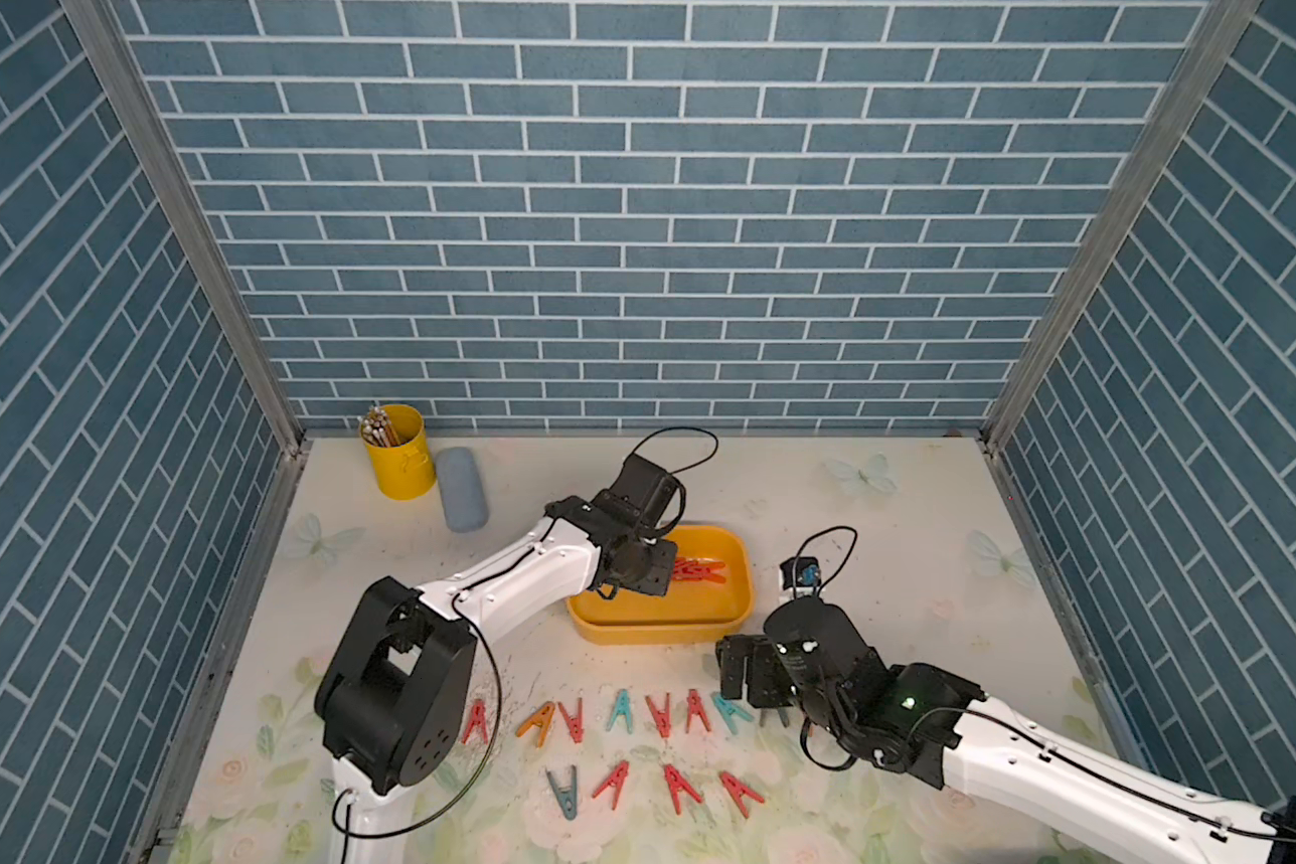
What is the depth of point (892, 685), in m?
0.60
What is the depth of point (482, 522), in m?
1.10
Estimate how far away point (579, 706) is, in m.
0.93
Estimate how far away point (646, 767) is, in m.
0.88
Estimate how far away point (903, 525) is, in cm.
112.1
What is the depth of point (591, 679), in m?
0.96
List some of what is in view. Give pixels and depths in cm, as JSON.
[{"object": "red clothespin box", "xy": [617, 775], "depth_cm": 86.6}, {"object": "pink-red clothespin upright", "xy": [694, 706], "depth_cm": 91.7}, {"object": "grey-blue clothespin", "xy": [567, 797], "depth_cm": 84.9}, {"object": "red clothespin box edge", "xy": [737, 791], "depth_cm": 85.9}, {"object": "pens in cup", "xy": [376, 429], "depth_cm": 99.7}, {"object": "yellow pen cup", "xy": [405, 470], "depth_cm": 108.1}]
